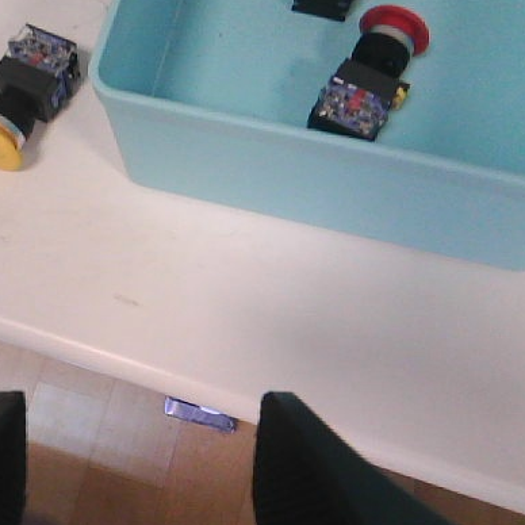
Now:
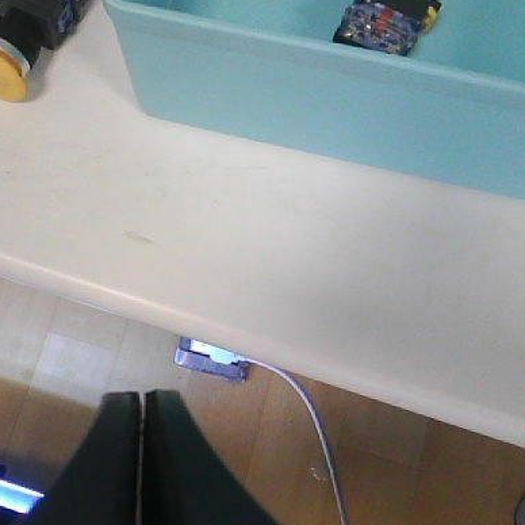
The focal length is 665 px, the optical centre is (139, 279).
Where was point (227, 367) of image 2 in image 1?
[217, 417]
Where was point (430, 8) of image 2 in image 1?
[400, 89]
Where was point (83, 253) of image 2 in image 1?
[73, 316]
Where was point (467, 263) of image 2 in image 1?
[440, 327]
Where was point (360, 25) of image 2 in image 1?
[334, 104]
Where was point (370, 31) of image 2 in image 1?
[343, 110]
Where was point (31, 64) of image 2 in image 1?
[26, 136]
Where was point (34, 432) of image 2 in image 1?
hidden
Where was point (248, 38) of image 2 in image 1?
[228, 123]
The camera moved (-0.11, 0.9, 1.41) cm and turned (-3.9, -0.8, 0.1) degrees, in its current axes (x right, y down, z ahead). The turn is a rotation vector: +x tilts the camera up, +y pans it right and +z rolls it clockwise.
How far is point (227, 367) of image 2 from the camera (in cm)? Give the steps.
Match in image 1: (217, 417)
Lens distortion: small
With the camera's turn undone = (217, 417) rotated by (3.9, 0.8, -0.1) degrees = (226, 370)
Disparity in y = 370 − 367 = 3 px, too small to triangulate
Depth by eye ≈ 111.9 cm
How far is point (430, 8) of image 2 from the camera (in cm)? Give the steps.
Match in image 1: (400, 89)
Lens distortion: small
With the camera's turn undone = (400, 89) rotated by (3.9, 0.8, -0.1) degrees = (416, 37)
Disparity in y = 37 − 8 = 29 px
Pixels from centre = 37 − 279 = -242 px
Depth = (focal length × move down − pixels from centre × move ahead) / disparity = (665 × 0.9 − (-242) × 1.41) / 29 = (598.5 − (-341.22)) / 29 = 939.72 / 29 = 32.4 cm
